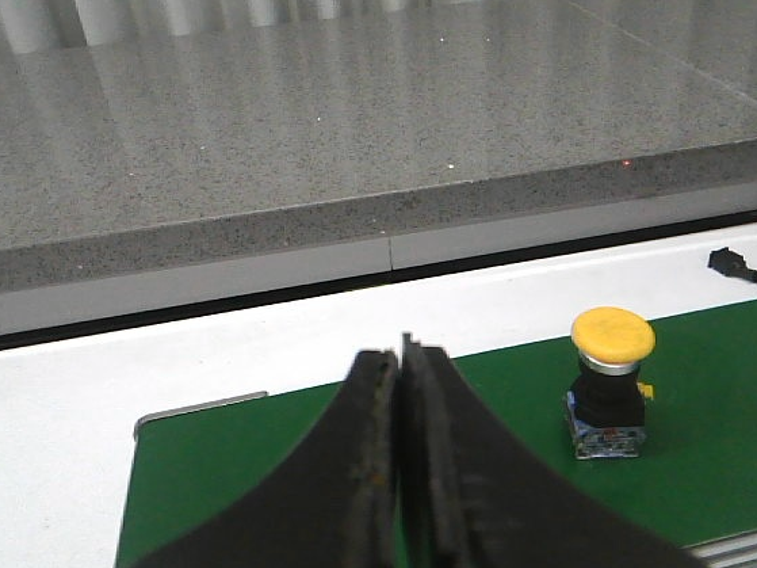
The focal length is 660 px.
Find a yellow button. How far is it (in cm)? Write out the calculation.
Pixel: (610, 335)
Opposite edges: (572, 334), (653, 334)
Size in the image = 653 - 572 = 81 px
True size ≈ 3.6 cm
Distance = focal length × true size / size in the image = 660 × 3.6 / 81 = 29.3 cm
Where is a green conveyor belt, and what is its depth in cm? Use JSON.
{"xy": [734, 461], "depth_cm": 33.8}
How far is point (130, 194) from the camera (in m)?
0.593
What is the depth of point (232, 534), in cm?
6.3
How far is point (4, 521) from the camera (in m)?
0.427
